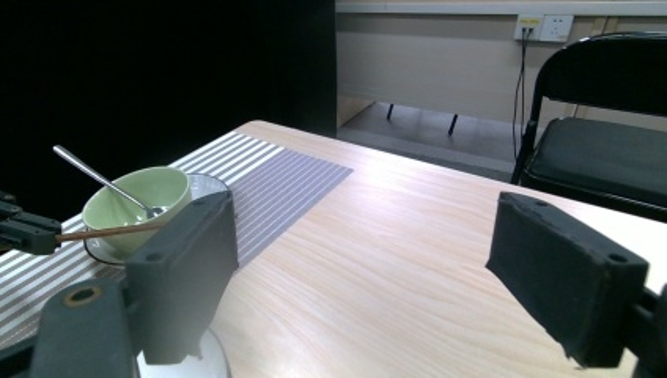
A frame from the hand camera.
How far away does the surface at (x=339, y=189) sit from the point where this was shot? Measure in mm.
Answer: ~500 millimeters
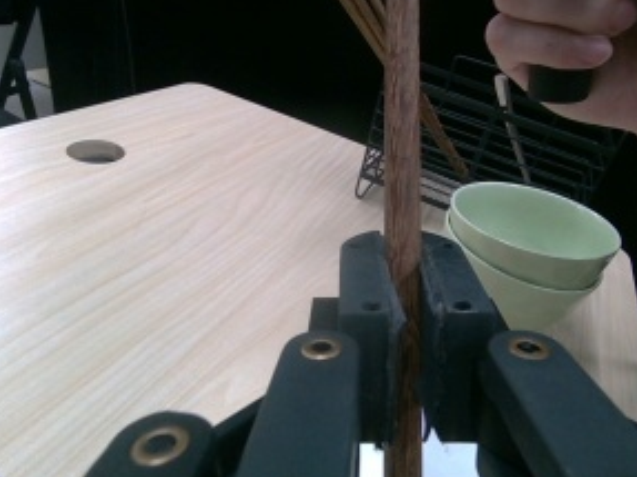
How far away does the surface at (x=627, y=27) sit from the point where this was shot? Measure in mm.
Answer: ~165 millimeters
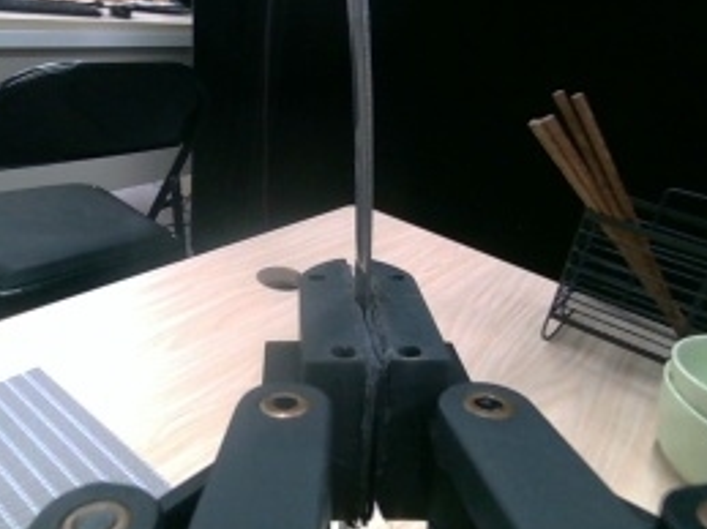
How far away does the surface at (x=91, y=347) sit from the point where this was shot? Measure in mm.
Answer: ~429 millimeters
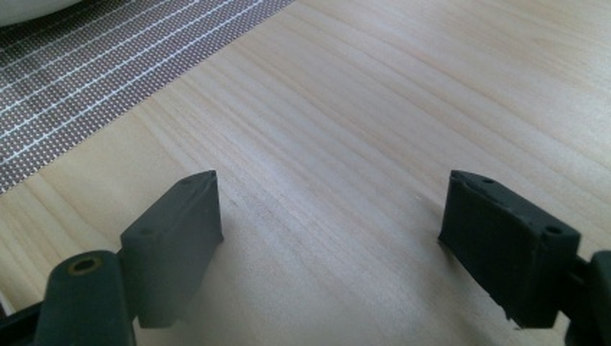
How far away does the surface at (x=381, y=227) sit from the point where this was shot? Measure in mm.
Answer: ~105 millimeters
